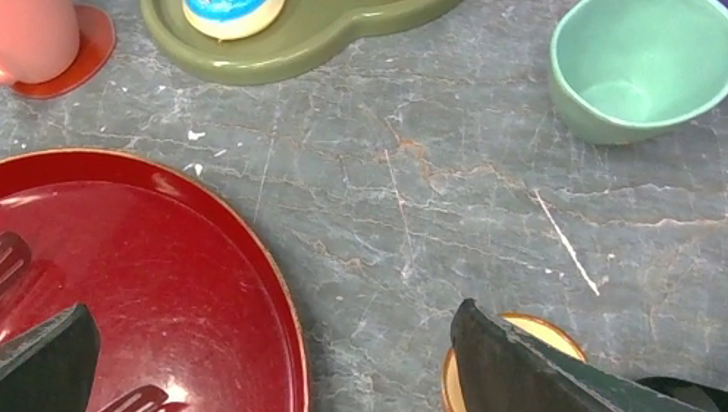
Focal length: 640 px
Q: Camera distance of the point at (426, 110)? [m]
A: 0.405 m
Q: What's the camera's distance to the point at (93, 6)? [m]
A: 0.449 m
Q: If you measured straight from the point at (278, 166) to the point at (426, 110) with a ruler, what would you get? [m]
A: 0.098 m
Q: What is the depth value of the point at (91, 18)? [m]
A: 0.443 m
